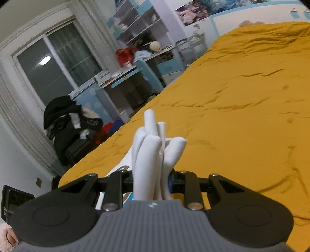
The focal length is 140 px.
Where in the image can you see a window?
[56,69]

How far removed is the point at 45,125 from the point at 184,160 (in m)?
2.236

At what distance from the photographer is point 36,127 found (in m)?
1.829

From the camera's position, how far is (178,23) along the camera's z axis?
1.694 metres

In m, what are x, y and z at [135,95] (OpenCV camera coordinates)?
(-0.359, -0.706, 2.870)

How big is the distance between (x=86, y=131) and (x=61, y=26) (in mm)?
2323

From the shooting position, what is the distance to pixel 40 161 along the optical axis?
187.4 cm

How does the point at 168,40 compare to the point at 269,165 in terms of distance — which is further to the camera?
the point at 168,40

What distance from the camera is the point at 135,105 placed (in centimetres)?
290.0

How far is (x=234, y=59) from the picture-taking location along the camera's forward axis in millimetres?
882

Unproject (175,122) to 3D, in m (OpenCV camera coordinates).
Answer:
(0.092, -0.034, 0.595)

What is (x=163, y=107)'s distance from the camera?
29.72 inches

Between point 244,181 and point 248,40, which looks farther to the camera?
point 248,40

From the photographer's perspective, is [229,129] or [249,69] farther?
[249,69]

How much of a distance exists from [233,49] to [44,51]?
3004mm

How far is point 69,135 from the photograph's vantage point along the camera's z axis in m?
1.788

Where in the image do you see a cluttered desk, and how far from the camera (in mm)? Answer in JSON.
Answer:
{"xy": [124, 75], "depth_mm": 2131}

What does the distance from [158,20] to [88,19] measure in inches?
60.17

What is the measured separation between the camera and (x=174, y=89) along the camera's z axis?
89.3cm
